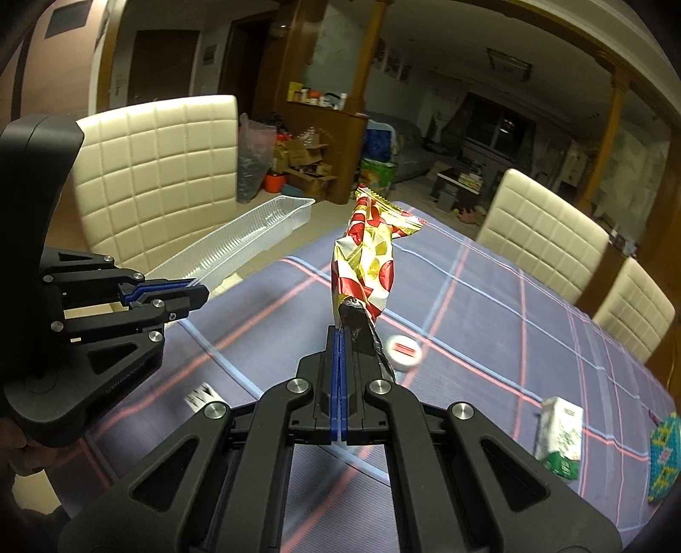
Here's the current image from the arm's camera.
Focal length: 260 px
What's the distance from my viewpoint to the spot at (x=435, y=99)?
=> 455.2 centimeters.
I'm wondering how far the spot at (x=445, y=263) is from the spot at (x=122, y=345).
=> 45.4 centimeters.
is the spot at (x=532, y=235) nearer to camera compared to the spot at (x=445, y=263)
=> No.
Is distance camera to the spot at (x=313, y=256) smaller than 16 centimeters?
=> No.
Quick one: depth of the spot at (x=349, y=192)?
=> 240.0 centimeters.
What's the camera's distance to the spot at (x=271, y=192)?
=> 229.8 centimeters.
